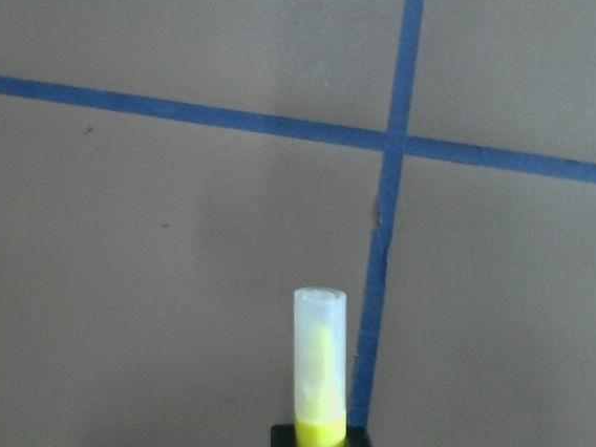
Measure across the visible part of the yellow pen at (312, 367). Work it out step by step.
Physical size ≈ 1.5 cm
Edges: (294, 367), (345, 367)
Size in the image = 345 − 294 = 51 px
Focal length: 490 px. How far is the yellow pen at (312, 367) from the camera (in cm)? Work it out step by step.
Distance from the camera = focal length × physical size / size in the image = 490 × 1.5 / 51 = 14.4 cm
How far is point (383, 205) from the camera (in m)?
0.246
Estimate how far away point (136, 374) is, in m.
0.242
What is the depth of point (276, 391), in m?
0.238
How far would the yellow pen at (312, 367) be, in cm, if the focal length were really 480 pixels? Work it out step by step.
Distance from the camera = focal length × physical size / size in the image = 480 × 1.5 / 51 = 14.1 cm
